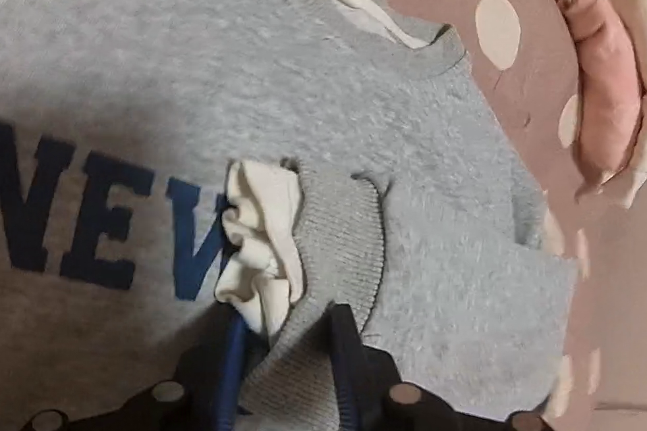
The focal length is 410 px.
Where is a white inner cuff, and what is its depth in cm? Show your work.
Pixel: (259, 279)
Edges: (255, 332), (271, 165)
Apparent size = √((271 − 255)² + (332 − 165)²) = 168 px
Physical size ≈ 5.2 cm
Depth = focal length × physical size ÷ apparent size = 410 × 5.2 ÷ 168 = 12.7 cm
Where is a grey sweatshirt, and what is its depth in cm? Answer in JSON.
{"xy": [29, 32], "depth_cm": 8.3}
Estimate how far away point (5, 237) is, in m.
0.08
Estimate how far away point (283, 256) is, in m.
0.12
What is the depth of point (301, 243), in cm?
12.7
